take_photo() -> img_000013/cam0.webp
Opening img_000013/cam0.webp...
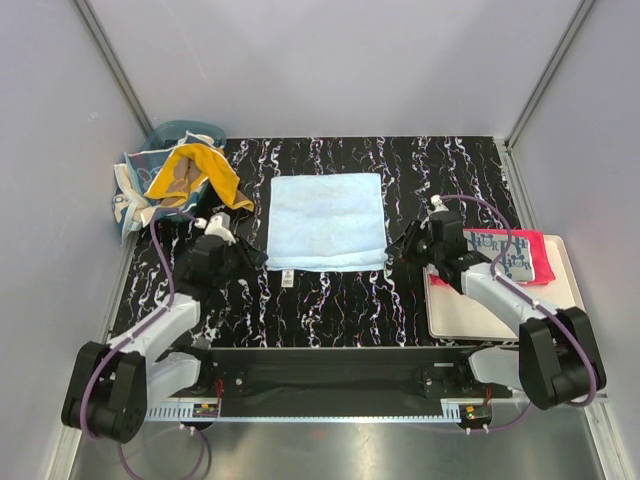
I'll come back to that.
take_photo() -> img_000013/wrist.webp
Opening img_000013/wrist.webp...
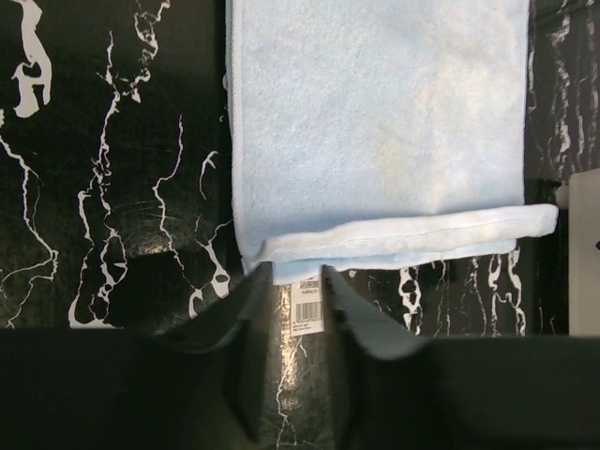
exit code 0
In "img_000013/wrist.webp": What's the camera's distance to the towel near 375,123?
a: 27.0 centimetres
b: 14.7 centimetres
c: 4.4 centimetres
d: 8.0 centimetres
a
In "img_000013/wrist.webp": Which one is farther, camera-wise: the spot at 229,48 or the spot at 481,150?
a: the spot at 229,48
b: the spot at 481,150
b
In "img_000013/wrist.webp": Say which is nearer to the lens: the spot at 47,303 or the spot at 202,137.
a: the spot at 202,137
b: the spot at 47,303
b
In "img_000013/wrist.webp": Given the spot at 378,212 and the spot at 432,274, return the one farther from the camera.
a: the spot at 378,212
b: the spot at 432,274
b
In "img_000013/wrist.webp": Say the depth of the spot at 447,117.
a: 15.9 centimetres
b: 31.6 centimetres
b
